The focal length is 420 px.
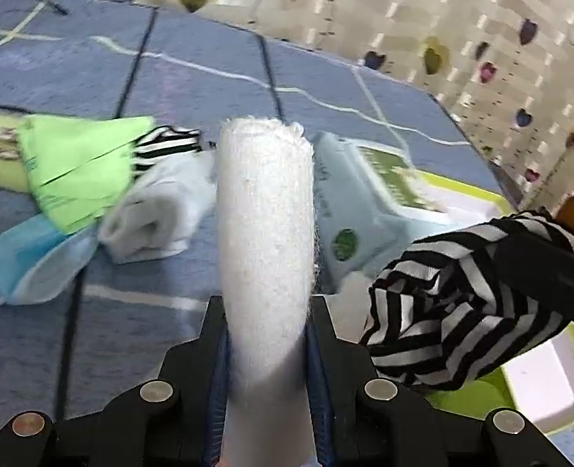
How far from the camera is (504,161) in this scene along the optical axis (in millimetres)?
1022

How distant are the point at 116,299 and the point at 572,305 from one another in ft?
0.74

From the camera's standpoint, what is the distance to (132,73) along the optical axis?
1.284 ft

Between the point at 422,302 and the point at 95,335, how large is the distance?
0.552ft

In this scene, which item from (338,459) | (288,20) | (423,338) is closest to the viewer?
(338,459)

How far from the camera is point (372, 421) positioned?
76 millimetres

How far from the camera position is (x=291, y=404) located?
111mm

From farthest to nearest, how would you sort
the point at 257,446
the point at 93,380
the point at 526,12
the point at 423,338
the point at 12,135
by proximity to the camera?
the point at 526,12
the point at 12,135
the point at 93,380
the point at 423,338
the point at 257,446

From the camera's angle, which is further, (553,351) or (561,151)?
(561,151)

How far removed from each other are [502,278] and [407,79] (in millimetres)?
766

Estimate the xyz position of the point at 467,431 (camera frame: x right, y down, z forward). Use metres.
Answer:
(0.037, 0.040, 0.073)

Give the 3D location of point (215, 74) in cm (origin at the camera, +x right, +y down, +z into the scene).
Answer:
(-8.2, -18.2, 45.7)

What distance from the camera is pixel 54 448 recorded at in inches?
2.53

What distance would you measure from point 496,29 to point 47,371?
2.911 ft

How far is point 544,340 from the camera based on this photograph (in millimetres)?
127

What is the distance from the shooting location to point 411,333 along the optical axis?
0.16m

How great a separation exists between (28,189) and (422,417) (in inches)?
10.59

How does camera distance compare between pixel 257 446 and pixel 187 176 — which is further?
pixel 187 176

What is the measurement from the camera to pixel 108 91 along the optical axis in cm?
35.5

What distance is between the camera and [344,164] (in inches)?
12.79

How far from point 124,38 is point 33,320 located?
0.37 metres

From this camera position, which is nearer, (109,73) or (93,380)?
(93,380)

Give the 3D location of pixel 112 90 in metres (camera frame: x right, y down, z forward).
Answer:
(-0.165, -0.134, 0.359)
